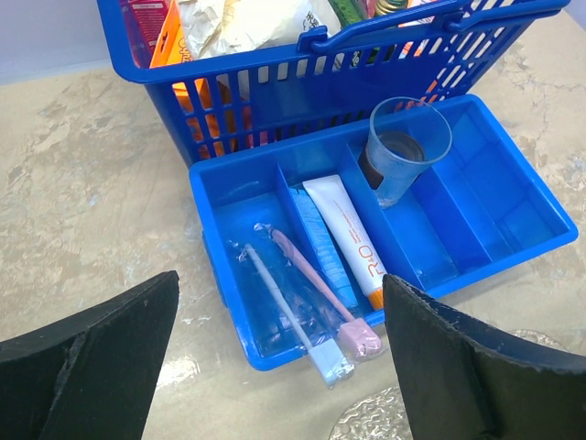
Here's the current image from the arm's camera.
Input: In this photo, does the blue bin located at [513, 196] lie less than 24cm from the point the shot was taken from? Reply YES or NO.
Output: NO
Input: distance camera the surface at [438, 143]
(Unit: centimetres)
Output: Close to 36.8cm.
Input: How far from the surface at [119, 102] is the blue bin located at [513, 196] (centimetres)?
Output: I get 50.3cm.
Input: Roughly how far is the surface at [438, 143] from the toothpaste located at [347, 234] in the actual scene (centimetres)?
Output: roughly 13.3cm
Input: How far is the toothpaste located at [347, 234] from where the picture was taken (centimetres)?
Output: It's roughly 38.6cm from the lens.
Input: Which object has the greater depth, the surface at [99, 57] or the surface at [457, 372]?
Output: Looks like the surface at [99, 57].
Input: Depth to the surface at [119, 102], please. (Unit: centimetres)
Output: Maybe 46.7cm.
